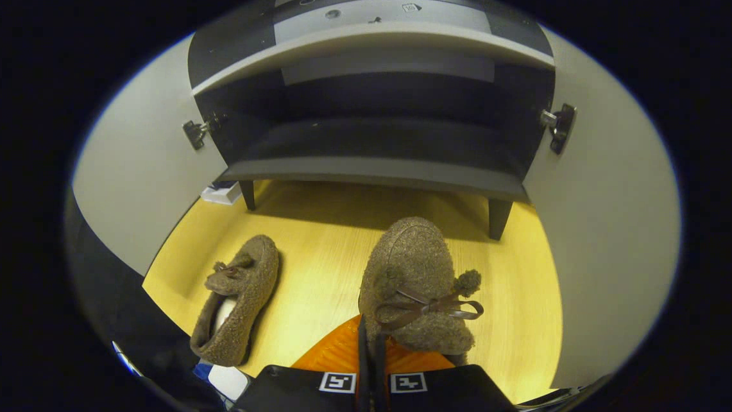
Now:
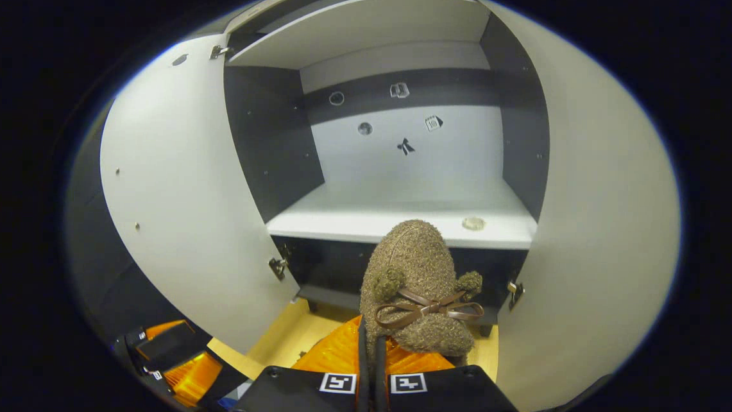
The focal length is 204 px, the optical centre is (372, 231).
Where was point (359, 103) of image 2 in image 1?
out of view
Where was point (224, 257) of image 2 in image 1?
[134, 124]
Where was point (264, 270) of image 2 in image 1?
[179, 140]
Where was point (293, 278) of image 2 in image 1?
[217, 149]
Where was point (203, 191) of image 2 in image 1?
out of view
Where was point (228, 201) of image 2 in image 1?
out of view
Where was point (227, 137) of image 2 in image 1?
out of view
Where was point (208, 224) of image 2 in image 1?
out of view
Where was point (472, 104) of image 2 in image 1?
out of view
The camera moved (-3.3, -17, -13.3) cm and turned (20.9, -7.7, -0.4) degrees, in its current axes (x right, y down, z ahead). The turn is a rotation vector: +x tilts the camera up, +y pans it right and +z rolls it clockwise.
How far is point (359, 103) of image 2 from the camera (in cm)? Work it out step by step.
Same point in image 1: out of view, so can't triangulate
Estimated depth ≈ 42.1 cm
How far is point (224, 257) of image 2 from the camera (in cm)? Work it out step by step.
Same point in image 1: (134, 124)
Lens distortion: too large to triangulate
Estimated depth ≈ 28.9 cm
